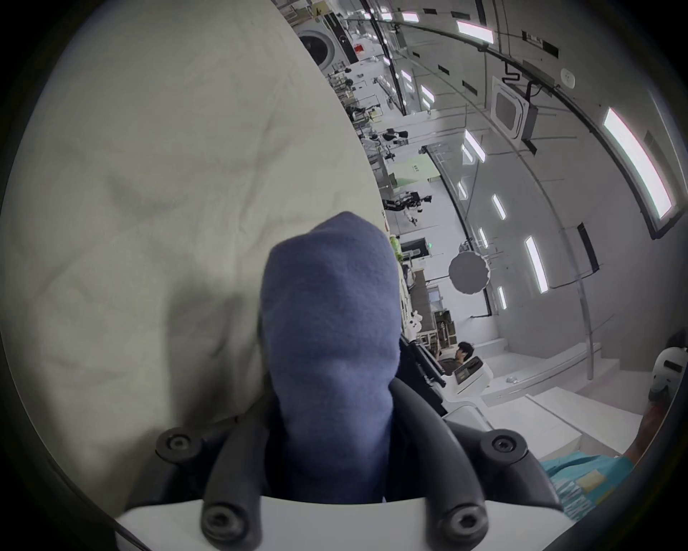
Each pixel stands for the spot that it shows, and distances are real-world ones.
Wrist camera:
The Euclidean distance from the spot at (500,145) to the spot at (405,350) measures 8.4 m.
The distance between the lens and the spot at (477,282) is 3.2 m.
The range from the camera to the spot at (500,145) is 4.7 m.
